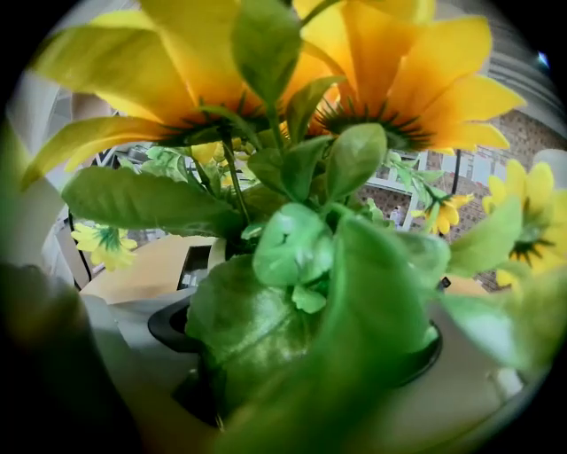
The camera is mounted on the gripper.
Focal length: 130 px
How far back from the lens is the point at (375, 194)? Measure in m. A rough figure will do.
1.51 m.
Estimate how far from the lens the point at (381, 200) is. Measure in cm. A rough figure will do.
146 cm.
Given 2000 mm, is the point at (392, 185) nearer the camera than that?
Yes.
